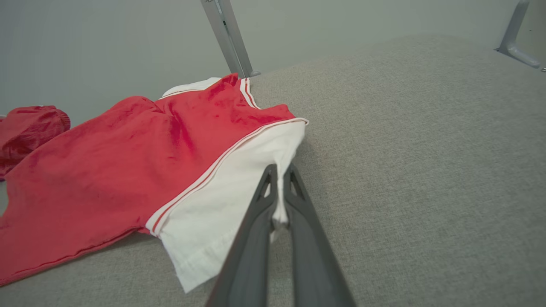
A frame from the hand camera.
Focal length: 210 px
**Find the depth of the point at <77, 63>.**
The depth is 60.8 centimetres.

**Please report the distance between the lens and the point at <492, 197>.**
Maybe 14.9 centimetres.

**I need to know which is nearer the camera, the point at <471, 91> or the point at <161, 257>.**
the point at <161, 257>

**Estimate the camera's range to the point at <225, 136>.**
About 22.7 centimetres from the camera.

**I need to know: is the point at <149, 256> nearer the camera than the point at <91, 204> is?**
yes

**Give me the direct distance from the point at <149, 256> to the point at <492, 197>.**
Best guess: 27.4 centimetres.

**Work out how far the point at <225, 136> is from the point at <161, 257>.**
Best guess: 12.5 centimetres.

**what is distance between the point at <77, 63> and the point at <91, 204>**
Roughly 65.3 centimetres in a straight line.

